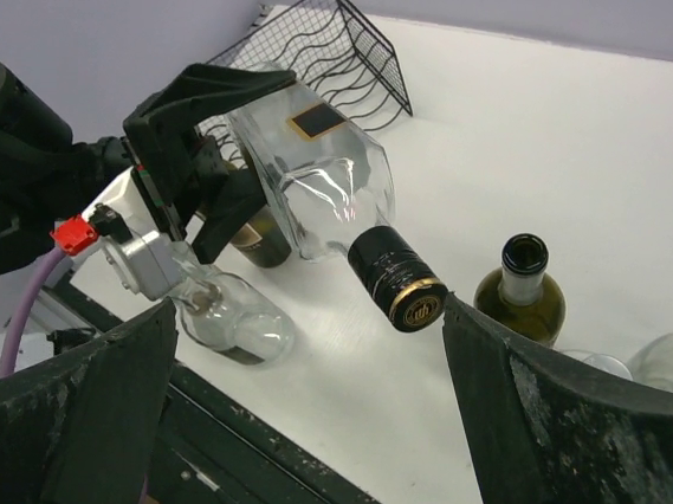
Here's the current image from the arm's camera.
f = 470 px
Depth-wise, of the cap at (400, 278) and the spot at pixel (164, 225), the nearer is the cap at (400, 278).
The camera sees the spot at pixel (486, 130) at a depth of 27.2 in.
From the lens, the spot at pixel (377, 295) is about 8.0 in away.
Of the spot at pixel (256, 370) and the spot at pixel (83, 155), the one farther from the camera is the spot at pixel (256, 370).
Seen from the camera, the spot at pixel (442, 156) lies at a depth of 27.4 in.
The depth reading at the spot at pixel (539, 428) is 3.3 in.
